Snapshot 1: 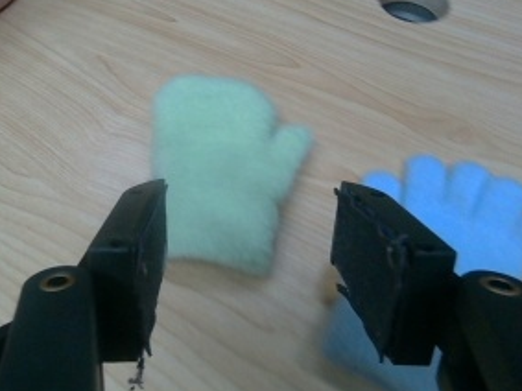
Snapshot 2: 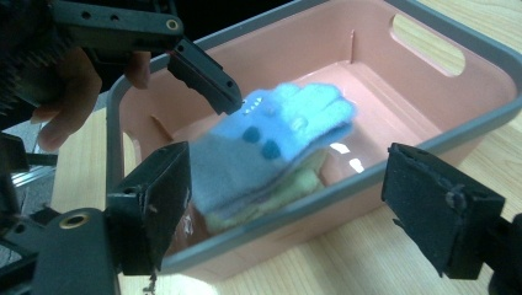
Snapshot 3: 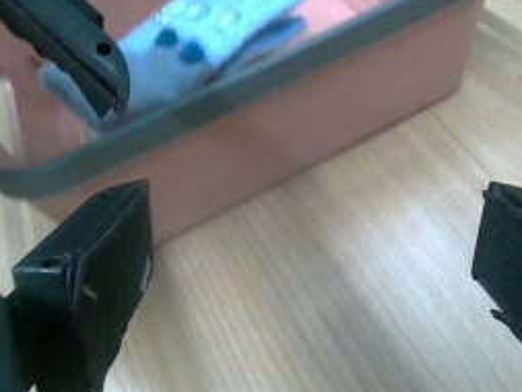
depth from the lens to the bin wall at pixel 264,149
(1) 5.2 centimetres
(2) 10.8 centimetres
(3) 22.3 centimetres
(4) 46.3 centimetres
3
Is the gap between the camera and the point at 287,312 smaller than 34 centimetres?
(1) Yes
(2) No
1
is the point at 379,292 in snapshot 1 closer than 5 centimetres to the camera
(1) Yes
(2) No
2
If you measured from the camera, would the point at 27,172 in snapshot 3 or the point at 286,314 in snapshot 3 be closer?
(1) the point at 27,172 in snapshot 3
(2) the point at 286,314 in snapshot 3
1
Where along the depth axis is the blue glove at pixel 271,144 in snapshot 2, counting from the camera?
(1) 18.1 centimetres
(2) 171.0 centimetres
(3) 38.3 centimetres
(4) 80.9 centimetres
1
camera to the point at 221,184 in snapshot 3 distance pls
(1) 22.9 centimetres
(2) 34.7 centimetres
1
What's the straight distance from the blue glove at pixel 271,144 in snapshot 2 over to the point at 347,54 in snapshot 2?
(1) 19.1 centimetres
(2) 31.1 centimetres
1
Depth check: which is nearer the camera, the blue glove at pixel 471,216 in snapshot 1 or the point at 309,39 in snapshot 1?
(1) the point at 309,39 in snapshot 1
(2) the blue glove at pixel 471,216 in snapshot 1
2
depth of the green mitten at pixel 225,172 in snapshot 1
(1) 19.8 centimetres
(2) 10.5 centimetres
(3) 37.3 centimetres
1
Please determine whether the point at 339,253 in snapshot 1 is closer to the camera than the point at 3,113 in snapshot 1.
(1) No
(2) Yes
2
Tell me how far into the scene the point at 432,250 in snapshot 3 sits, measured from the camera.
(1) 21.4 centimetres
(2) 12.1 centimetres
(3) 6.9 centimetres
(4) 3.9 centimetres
1
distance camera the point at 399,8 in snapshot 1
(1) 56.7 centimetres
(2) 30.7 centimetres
2
